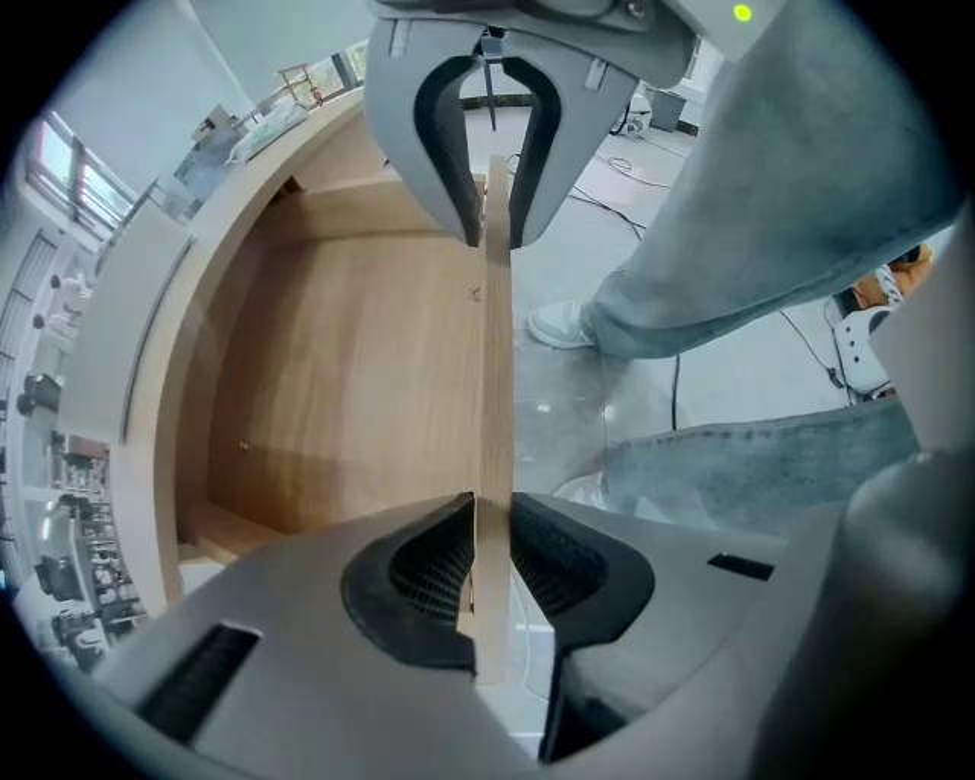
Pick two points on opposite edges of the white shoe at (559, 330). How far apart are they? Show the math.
True size ~ 10.5 cm
Opposite edges: (553, 303), (564, 348)
Size in pixels = sqrt((564 - 553)**2 + (348 - 303)**2) = 46 px
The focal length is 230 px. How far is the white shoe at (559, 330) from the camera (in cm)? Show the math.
Depth = focal length * true size / size in pixels = 230 * 10.5 / 46 = 52.5 cm
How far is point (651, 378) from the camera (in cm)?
47.3
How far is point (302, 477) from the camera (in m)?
0.137
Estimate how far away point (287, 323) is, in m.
0.158
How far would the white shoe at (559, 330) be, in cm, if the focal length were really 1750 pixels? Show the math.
Depth = focal length * true size / size in pixels = 1750 * 10.5 / 46 = 399.5 cm
